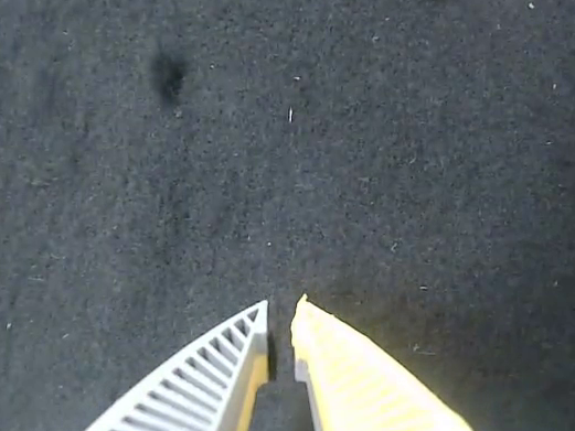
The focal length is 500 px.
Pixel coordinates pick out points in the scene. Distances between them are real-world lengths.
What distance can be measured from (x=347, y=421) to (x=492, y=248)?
0.081 metres

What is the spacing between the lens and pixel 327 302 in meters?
0.148

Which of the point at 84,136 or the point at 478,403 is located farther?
the point at 84,136

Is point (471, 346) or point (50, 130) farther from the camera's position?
point (50, 130)

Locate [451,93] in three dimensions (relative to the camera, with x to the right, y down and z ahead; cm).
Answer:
(5.2, -3.9, 16.0)

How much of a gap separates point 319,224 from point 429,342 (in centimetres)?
4.7

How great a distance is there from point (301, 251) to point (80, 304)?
73 millimetres

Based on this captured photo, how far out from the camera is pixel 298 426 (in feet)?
0.460

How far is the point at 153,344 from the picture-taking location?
154 millimetres

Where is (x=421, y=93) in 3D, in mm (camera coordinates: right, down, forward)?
(43, -39, 162)

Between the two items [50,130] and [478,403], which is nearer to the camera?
[478,403]

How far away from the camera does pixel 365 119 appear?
0.534ft

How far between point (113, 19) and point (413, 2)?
0.358ft

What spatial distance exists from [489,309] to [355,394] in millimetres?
66

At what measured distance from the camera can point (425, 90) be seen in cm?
16.2

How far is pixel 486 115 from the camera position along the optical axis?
0.157 m

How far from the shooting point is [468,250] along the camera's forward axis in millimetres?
146

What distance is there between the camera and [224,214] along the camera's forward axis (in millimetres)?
161

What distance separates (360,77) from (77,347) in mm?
125

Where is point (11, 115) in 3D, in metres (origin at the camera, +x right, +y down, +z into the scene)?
(-0.100, -0.036, 0.186)

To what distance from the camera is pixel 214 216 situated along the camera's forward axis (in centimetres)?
16.2
